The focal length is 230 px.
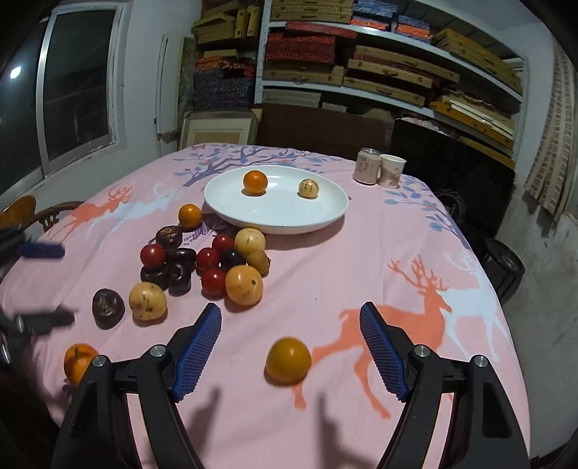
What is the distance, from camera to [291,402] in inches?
5.74

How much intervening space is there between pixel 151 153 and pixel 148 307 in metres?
1.644

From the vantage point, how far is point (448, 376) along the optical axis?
0.054m

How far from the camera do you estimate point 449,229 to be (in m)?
0.400

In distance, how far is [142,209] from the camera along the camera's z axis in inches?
14.47

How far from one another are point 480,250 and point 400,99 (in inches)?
48.15

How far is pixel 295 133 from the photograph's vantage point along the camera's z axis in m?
1.400

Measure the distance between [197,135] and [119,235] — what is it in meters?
1.481

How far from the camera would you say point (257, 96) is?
137.4 cm

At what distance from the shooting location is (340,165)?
2.197 feet

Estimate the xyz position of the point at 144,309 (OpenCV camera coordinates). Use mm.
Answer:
(-143, 72, 179)

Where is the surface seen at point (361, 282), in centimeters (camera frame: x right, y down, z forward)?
(9.2, 6.0, 27.1)

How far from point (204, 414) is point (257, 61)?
69.46 inches

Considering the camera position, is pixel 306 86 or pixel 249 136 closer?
pixel 306 86

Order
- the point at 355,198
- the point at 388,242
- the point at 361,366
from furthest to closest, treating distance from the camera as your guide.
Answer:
the point at 355,198
the point at 388,242
the point at 361,366

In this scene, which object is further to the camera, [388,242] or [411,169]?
[411,169]

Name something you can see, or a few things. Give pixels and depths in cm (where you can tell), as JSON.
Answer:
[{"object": "white plate", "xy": [319, 214]}, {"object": "lone orange-yellow fruit", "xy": [288, 360], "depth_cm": 15.3}, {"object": "orange fruit", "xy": [255, 182], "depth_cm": 41.4}, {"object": "paper cup", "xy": [391, 170], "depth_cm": 54.1}, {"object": "can", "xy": [367, 166], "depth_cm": 54.8}, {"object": "dark round bin", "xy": [504, 267]}]

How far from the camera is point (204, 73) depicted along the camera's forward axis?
4.571 feet
